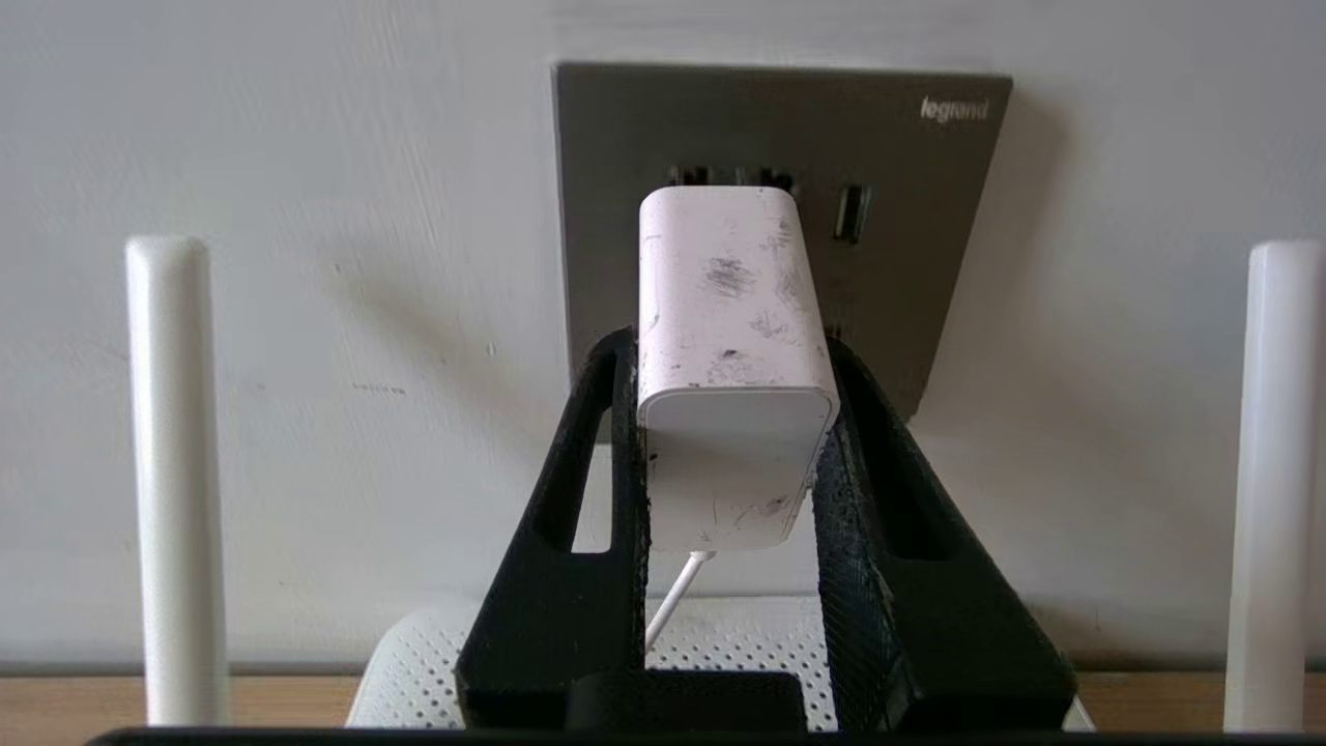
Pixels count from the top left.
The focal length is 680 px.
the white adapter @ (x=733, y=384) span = 66 mm
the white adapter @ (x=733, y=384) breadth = 28 mm
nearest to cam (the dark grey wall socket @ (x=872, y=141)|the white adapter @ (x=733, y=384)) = The white adapter
